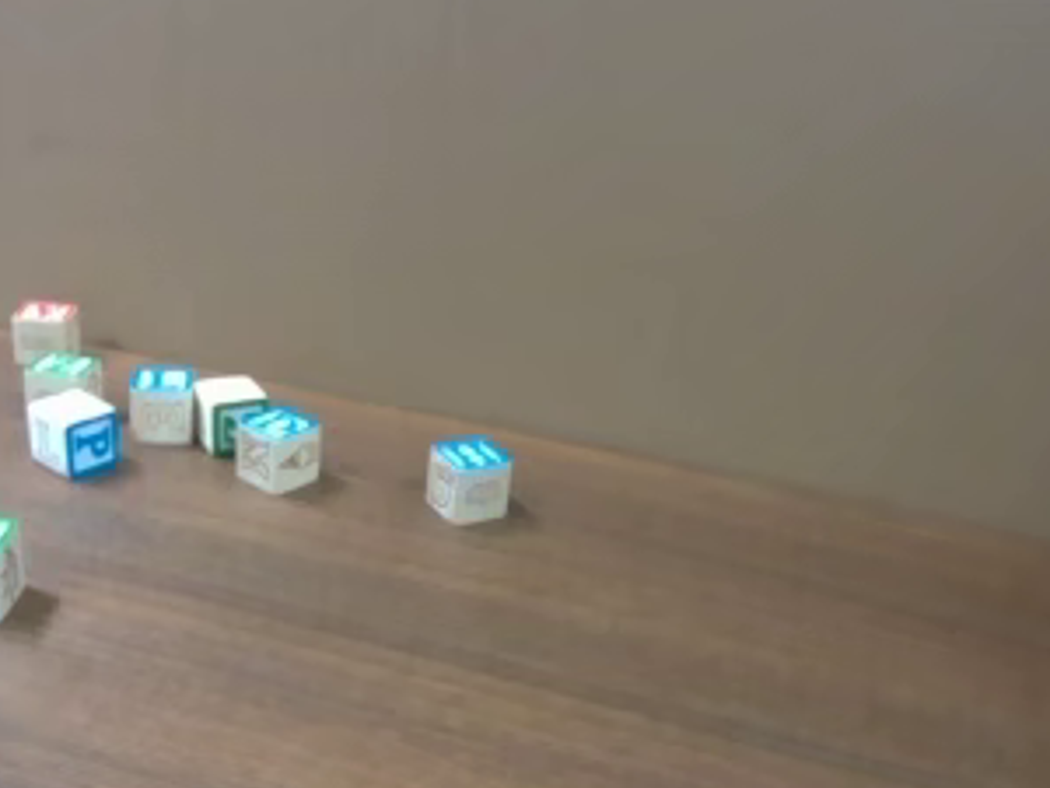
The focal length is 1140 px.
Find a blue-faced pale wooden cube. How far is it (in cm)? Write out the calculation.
Location: (68, 422)
Opposite edges: (29, 439), (116, 430)
Size in the image = sqrt((116 - 29)^2 + (439 - 430)^2) = 87 px
Real size: about 4.1 cm
Depth = focal length * real size / size in the image = 1140 * 4.1 / 87 = 53.7 cm
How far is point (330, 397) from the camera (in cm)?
67.2
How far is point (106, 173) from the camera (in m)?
0.661
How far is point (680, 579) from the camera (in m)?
0.523
